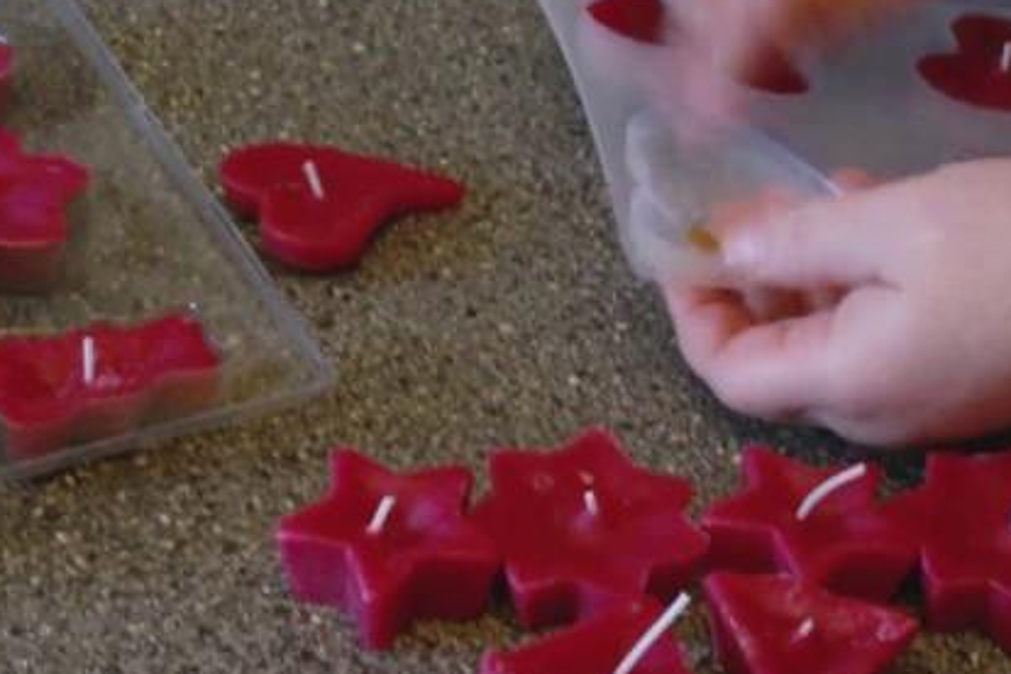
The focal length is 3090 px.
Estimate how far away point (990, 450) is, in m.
0.67
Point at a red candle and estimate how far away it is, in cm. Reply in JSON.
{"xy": [96, 382], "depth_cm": 65.7}
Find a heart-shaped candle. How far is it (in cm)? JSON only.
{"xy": [326, 199], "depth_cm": 71.1}
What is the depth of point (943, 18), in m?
0.76
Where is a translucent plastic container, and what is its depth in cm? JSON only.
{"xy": [833, 111], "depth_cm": 73.1}
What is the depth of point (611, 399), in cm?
68.0
